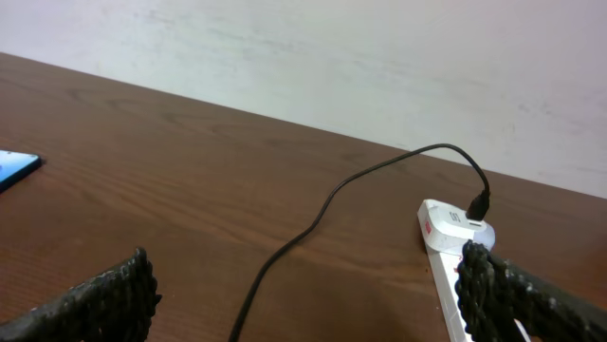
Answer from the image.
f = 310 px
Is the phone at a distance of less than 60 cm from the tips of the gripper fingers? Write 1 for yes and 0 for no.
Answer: 1
